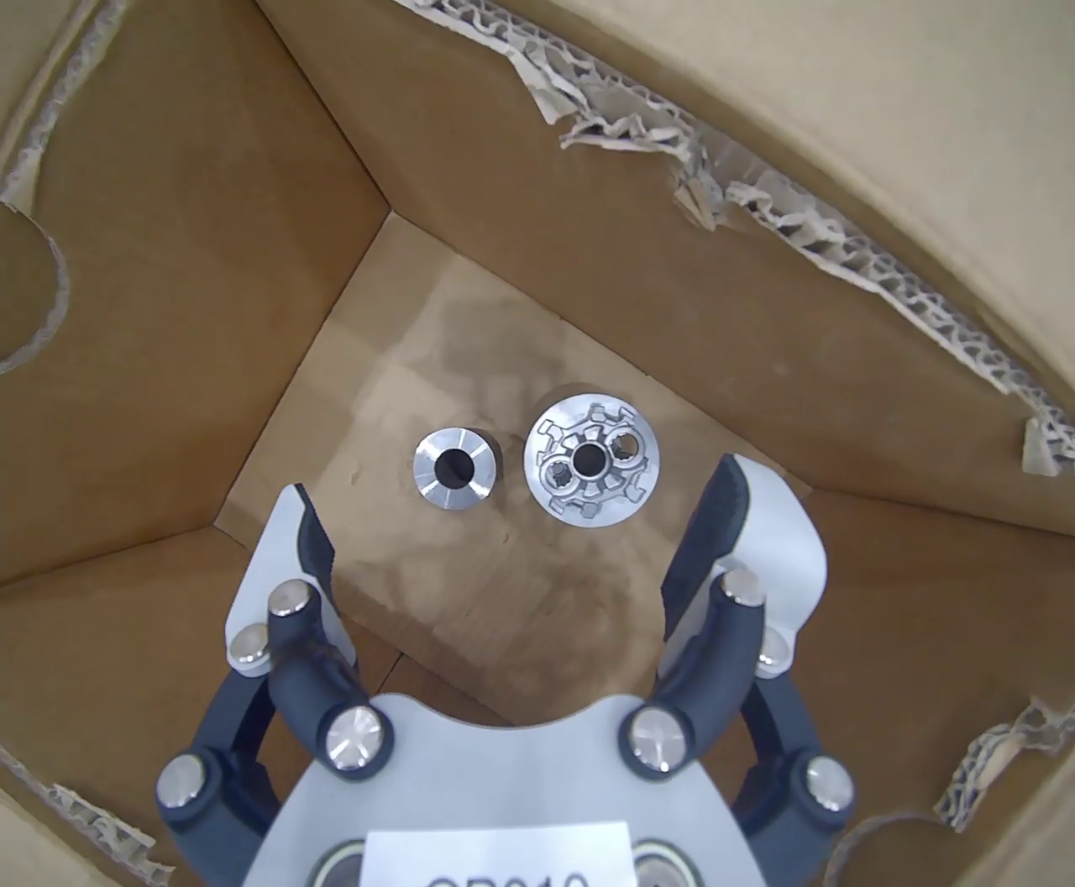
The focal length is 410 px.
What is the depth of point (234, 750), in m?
0.068
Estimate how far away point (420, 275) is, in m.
0.221
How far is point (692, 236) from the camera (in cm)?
9.6
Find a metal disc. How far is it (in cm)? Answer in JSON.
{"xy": [453, 460], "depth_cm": 18.6}
